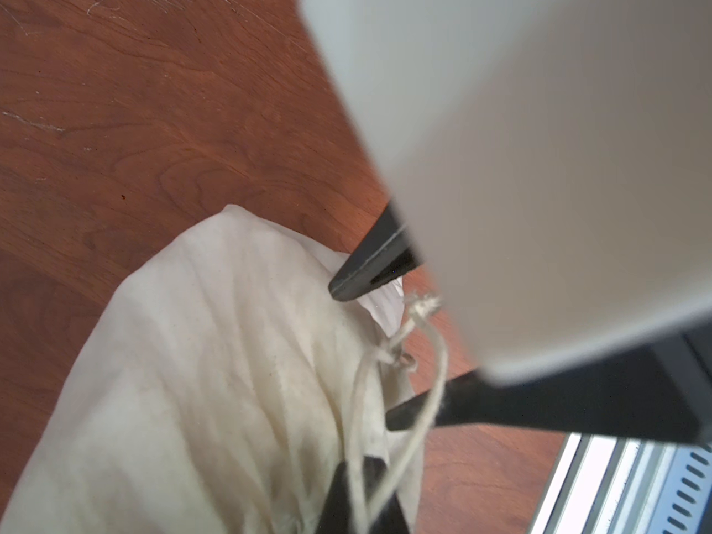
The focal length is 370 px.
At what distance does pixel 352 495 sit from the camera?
0.08 m

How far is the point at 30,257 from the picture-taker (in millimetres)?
313

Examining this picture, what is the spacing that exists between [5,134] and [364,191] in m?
0.31

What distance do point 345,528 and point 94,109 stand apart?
386mm

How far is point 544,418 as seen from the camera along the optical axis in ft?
0.29

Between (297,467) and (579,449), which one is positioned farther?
(579,449)

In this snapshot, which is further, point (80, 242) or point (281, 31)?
point (281, 31)

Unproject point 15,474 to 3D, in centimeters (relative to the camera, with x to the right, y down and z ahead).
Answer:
(-26.5, 15.0, 29.6)

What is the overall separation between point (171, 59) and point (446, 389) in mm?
363

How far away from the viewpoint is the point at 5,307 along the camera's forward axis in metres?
0.31

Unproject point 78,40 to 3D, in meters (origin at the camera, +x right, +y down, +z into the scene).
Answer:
(-0.248, -0.191, 0.334)

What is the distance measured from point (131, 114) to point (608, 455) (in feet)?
1.63

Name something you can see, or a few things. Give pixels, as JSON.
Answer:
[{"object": "pale cord", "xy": [435, 377]}]

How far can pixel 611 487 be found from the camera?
0.31m

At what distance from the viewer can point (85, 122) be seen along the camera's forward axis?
0.33 m

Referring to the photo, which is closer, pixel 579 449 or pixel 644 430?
pixel 644 430

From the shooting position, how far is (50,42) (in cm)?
33.3

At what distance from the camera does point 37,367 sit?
304 mm
